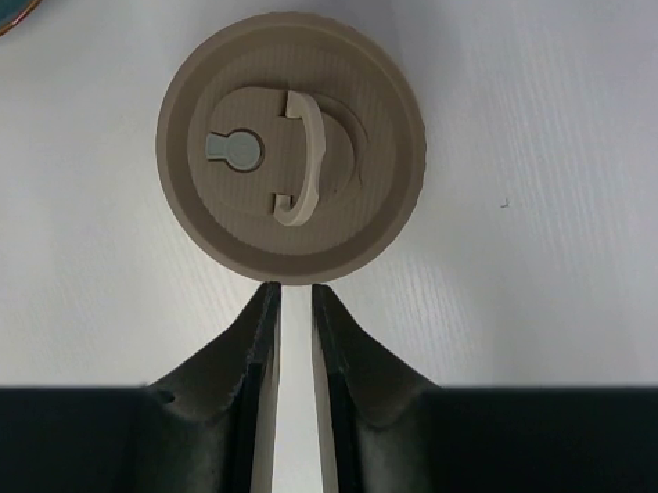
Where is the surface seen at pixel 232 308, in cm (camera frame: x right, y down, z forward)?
(-5.8, 3.6, 32.0)

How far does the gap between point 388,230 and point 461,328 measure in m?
0.11

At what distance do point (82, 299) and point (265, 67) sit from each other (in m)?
0.20

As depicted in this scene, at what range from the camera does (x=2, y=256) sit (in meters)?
0.32

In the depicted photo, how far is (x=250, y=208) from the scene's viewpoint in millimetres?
236

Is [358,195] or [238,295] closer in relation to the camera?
[358,195]

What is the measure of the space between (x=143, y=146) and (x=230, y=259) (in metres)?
0.10

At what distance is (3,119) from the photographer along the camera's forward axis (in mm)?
296

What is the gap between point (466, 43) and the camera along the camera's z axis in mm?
265

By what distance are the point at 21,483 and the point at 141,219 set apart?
29.3cm

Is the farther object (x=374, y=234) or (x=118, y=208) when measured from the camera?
(x=118, y=208)

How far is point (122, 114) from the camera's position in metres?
0.29

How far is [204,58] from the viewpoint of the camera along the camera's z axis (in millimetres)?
217

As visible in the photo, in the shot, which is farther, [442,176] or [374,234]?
[442,176]

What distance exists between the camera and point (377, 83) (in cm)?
21.8

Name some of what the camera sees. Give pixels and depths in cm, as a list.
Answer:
- round tan container [288,153]: 22.5 cm

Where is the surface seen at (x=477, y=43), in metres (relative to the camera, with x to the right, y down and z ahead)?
(0.072, -0.099, 0.265)

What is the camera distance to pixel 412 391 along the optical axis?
0.08 metres
